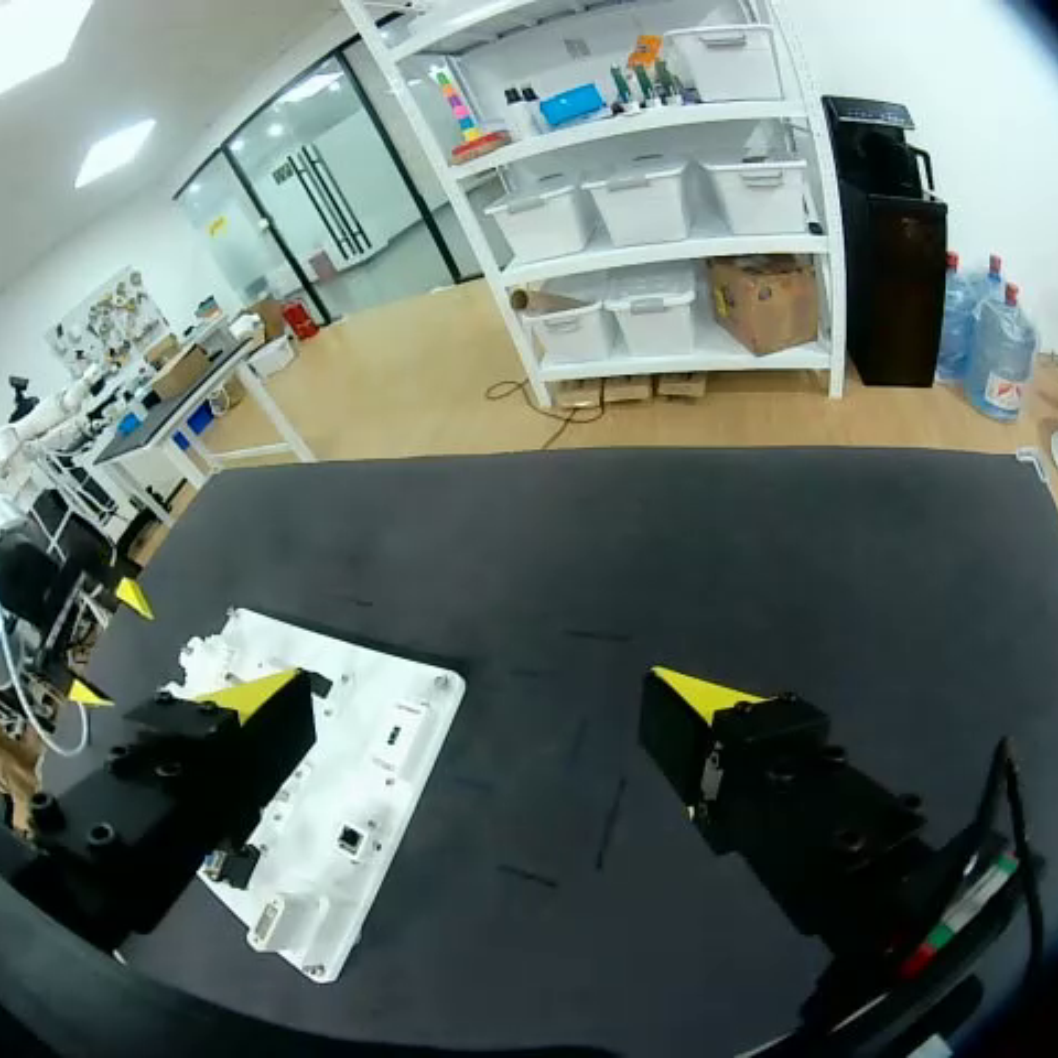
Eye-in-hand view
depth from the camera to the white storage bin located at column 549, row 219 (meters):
1.188
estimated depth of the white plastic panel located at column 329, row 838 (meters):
0.246
